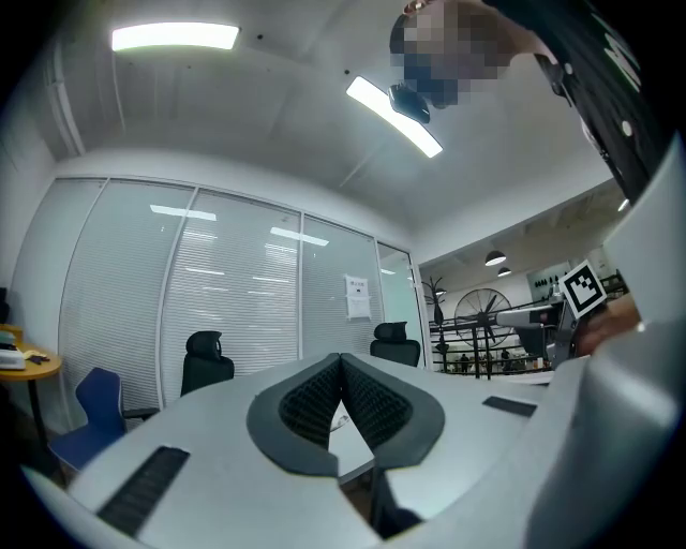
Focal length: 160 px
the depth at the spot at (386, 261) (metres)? The range from the camera to the spot at (386, 261) is 2.34 m.
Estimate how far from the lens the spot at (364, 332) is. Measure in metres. The camera is separated from the spot at (364, 332) by 1.69 m.
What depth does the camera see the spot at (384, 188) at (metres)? Measured from the camera, the spot at (384, 188) is 2.78 m away.
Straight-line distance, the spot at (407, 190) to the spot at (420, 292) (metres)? The 3D distance between the spot at (407, 190) and the spot at (420, 292) comes to 1.97 m.
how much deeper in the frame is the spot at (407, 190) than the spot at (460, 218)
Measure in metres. Seen from the camera, the spot at (407, 190) lies further off than the spot at (460, 218) by about 0.57 m.
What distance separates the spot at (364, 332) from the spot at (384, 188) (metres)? Going straight from the spot at (364, 332) to the spot at (384, 188) covers 2.57 m.
